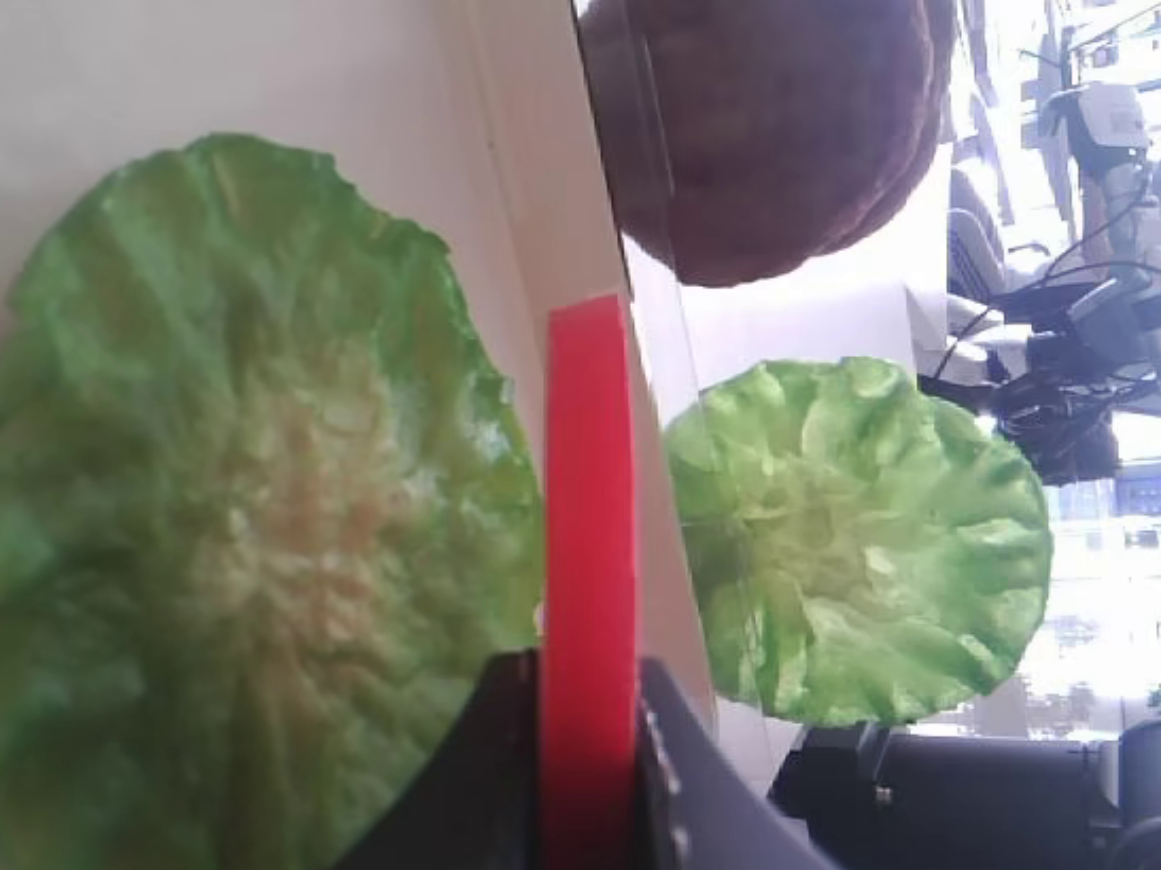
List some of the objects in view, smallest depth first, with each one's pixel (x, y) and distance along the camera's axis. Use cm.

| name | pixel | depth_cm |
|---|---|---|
| brown burger patty | [790, 128] | 23.8 |
| green lettuce leaf | [858, 546] | 30.2 |

